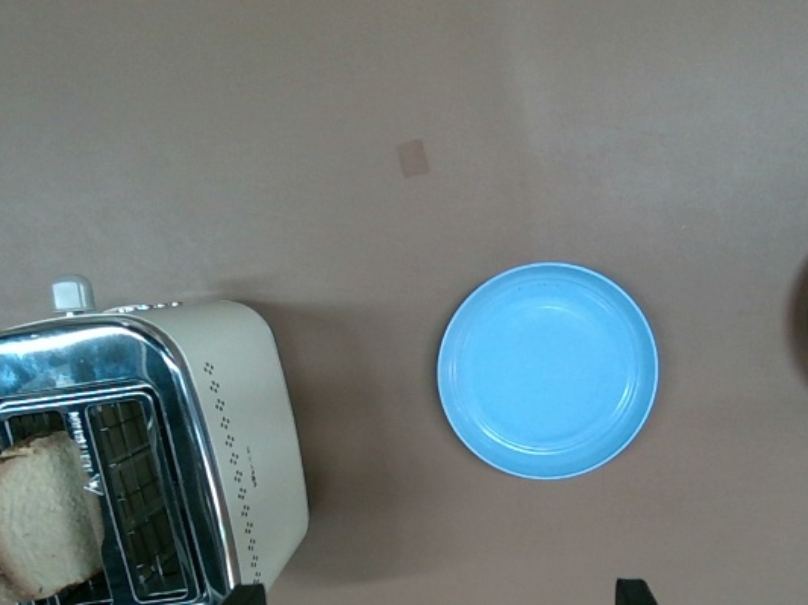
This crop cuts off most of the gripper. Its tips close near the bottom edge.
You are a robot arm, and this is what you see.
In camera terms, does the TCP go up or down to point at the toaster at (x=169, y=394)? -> Up.
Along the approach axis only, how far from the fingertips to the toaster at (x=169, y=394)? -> Around 210 millimetres.
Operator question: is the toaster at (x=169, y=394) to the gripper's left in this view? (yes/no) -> Yes.
